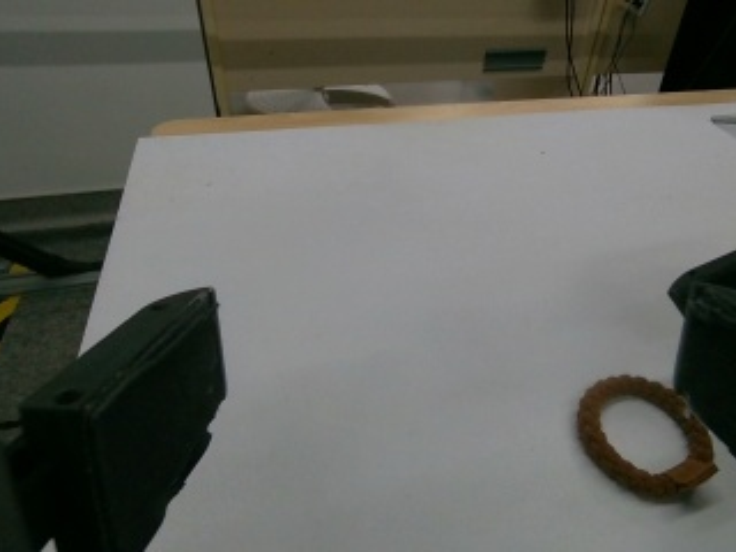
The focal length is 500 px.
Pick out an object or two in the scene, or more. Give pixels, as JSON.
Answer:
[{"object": "ring", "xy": [592, 426]}]

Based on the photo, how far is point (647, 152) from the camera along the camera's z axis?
0.41 meters

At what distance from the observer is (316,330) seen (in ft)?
0.80

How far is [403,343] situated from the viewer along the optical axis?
23.6 cm

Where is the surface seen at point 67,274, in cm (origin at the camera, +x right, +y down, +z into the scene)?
(-74.1, -0.3, 127.2)

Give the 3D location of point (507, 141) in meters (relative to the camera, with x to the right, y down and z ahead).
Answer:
(0.121, -0.117, 0.428)

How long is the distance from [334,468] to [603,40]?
67.40 inches

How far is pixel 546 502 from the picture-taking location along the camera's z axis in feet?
0.57

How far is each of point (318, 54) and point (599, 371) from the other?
4.470 ft

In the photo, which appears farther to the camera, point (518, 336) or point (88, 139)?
point (88, 139)

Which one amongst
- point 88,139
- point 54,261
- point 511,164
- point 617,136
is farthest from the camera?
point 88,139

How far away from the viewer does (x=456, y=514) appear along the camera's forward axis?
0.562 ft

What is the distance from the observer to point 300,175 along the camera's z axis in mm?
370

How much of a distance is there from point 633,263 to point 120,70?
4.380 feet

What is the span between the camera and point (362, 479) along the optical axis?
182 millimetres

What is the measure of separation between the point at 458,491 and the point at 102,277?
0.21m

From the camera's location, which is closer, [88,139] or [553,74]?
[88,139]

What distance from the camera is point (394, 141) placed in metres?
0.42
